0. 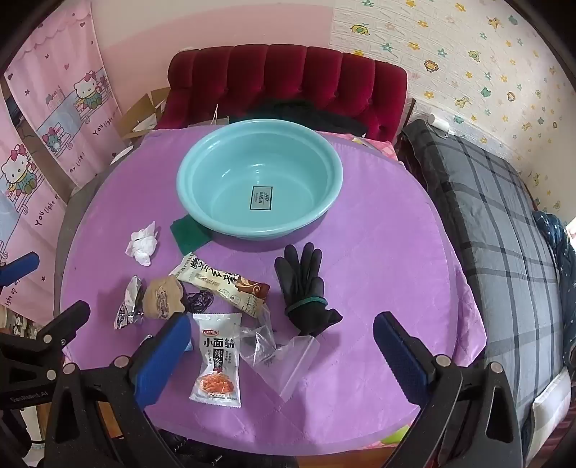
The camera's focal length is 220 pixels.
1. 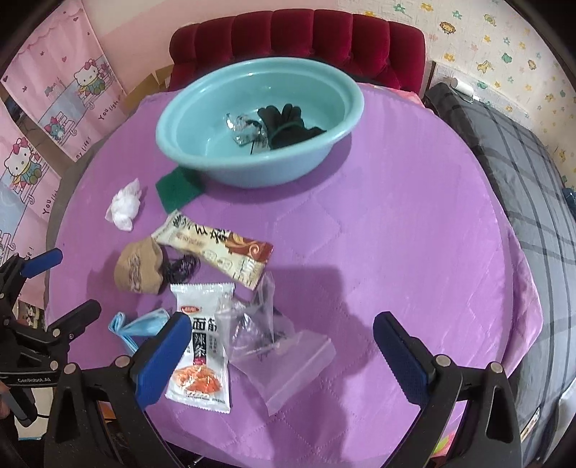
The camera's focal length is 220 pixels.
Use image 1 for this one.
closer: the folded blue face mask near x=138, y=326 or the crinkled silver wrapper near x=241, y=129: the folded blue face mask
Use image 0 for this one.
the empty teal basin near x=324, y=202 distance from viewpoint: 0.300 metres
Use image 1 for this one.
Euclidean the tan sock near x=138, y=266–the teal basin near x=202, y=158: 0.144 metres
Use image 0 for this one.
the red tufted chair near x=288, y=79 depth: 0.826 metres
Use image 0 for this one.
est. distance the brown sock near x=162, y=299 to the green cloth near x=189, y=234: 0.127 metres
